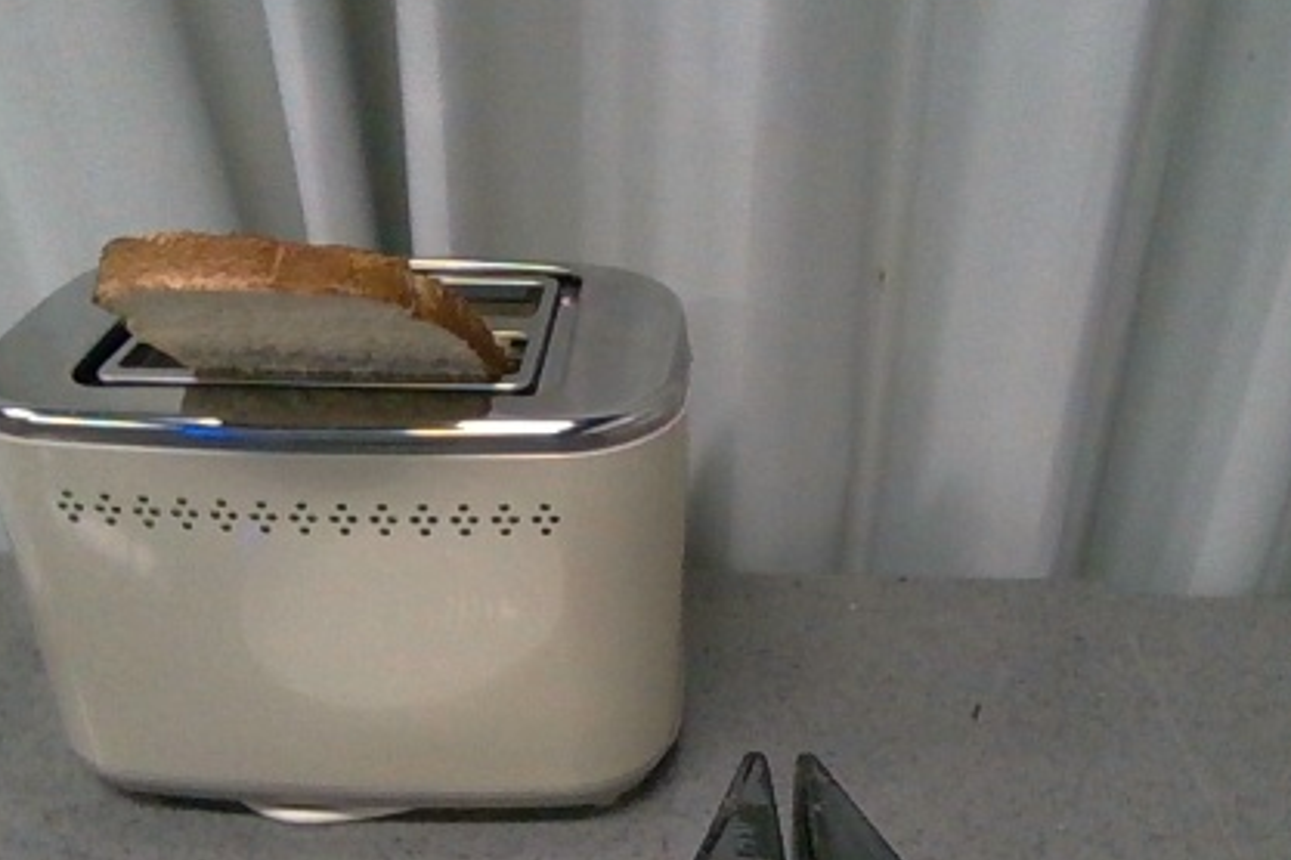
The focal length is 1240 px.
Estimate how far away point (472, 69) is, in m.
0.555
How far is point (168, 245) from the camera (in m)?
0.331
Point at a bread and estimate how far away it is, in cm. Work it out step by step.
Pixel: (243, 307)
Endpoints: (94, 295), (480, 320)
Span in the image = sqrt((480 - 94)**2 + (320 - 295)**2) = 387 px
Actual span ~ 10.9 cm
Depth = focal length * actual span / span in the image = 1240 * 10.9 / 387 = 34.9 cm
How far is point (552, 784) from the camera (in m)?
0.469
